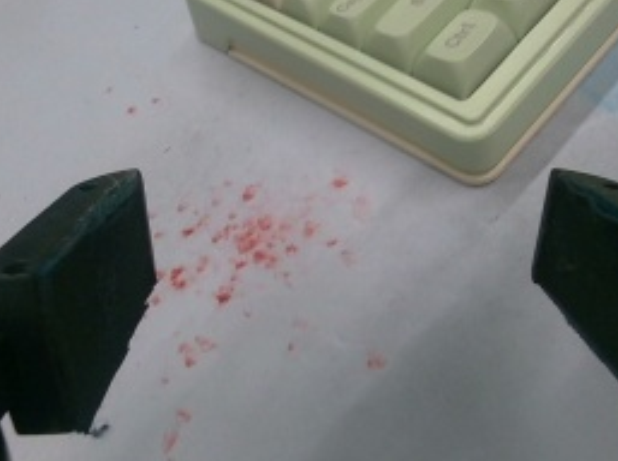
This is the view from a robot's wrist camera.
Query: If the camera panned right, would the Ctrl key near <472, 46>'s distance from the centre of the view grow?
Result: no
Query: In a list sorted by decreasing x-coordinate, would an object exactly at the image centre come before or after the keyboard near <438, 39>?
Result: after
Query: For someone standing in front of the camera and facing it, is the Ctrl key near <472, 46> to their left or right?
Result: left
